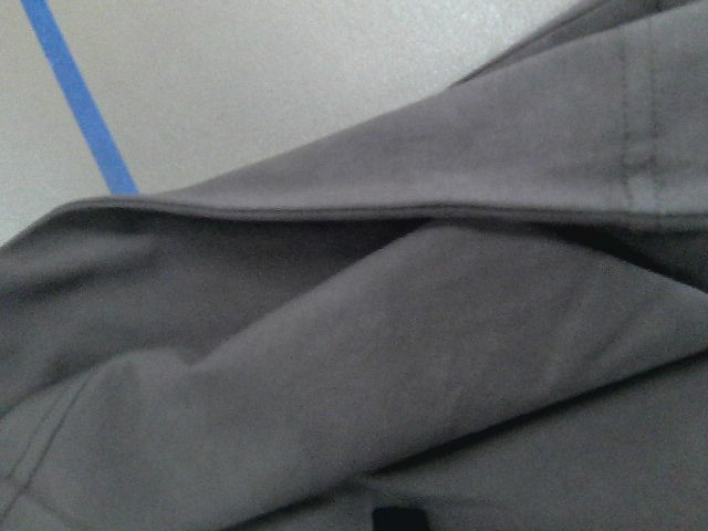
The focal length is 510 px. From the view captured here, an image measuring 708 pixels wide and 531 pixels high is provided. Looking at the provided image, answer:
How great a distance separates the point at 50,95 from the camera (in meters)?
0.19

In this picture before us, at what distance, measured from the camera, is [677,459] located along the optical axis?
13.7 centimetres

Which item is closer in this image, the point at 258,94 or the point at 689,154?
the point at 689,154

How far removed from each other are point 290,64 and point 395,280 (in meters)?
0.08

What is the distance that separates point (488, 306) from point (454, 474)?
0.05 metres

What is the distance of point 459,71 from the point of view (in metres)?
0.15

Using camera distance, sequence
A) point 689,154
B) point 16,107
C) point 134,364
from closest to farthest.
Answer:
point 689,154 < point 134,364 < point 16,107

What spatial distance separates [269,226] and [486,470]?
9.7cm

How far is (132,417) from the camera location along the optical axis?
152 millimetres

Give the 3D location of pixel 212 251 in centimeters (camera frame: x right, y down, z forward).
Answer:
(-4.6, -0.4, 16.6)

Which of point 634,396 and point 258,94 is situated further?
point 258,94

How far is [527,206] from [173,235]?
0.360 feet

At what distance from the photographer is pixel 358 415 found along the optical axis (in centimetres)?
14.2

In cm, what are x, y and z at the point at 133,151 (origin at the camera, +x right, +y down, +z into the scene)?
(-8.0, -4.0, 18.3)

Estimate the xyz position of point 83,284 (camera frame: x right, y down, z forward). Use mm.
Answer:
(-88, 7, 166)

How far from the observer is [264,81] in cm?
17.1

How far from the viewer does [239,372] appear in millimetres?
149

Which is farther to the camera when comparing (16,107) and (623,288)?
(16,107)

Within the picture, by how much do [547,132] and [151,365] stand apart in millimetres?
137

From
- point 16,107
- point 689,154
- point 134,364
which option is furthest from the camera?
point 16,107

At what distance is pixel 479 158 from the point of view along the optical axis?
148mm

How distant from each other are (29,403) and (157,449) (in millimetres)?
49

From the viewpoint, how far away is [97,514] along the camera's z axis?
0.482 feet
